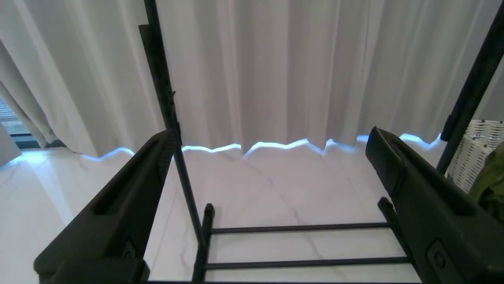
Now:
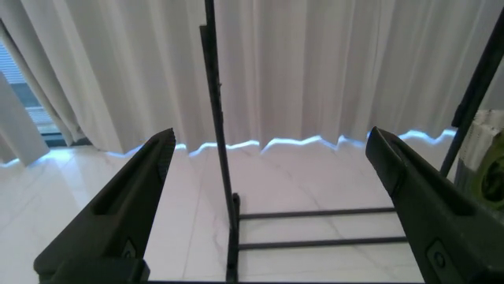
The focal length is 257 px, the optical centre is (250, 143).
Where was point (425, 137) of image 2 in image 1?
[419, 141]
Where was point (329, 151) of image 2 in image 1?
[316, 155]
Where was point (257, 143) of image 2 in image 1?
[240, 147]
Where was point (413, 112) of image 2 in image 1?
[407, 115]
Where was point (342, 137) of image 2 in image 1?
[330, 141]
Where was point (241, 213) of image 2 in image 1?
[213, 227]
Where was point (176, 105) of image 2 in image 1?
[151, 107]
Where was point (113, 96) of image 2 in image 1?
[84, 97]
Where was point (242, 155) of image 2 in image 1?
[223, 159]
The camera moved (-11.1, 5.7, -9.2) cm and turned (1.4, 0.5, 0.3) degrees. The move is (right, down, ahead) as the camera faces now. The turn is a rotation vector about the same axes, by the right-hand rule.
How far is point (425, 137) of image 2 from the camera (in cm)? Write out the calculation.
Match in image 1: (419, 141)
Lens distortion: small
With the camera's turn undone = (419, 141) rotated by (-1.4, -0.5, -0.3) degrees = (416, 146)
Parallax in x = 416 - 425 = -9 px, too small to triangulate
Depth ≈ 152.5 cm
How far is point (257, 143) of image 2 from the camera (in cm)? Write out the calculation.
Match in image 1: (240, 147)
Lens distortion: small
With the camera's turn undone = (240, 147) rotated by (-1.4, -0.5, -0.3) degrees = (238, 153)
Parallax in x = 238 - 257 = -19 px
Pixels from centre = 238 - 250 = -12 px
Depth = (focal length × move right - pixels from centre × move ahead) / parallax = (257 × (-11.1) - (-12) × (-9.2)) / (-19) = (-2852.7 - 110.4) / (-19) = -2963.1 / (-19) = 156.0 cm
